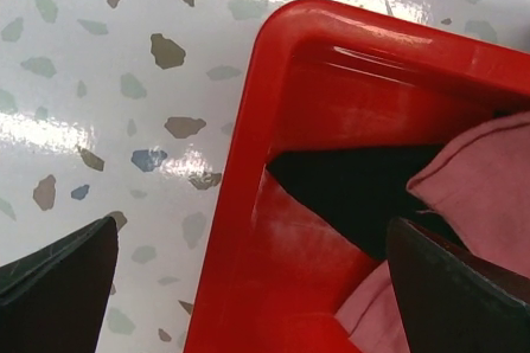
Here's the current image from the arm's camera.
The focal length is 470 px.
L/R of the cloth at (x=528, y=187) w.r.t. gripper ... Right.
